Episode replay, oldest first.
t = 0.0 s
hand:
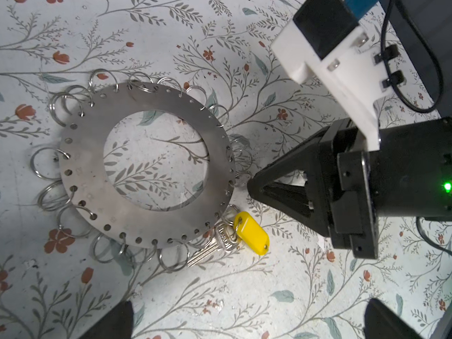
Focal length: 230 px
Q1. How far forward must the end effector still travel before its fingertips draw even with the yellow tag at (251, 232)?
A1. 106 millimeters

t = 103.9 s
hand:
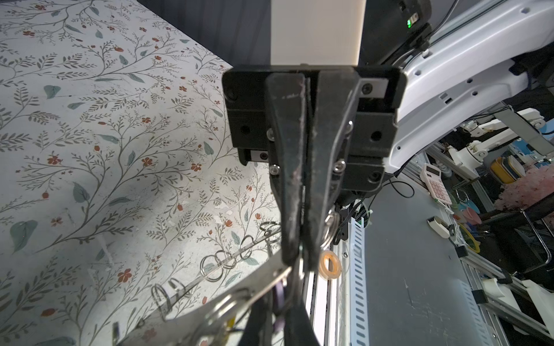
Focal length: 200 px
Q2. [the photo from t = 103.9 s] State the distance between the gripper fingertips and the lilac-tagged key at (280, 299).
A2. 21 millimeters

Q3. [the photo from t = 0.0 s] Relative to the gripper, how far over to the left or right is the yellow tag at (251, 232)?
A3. 5 millimeters to the right

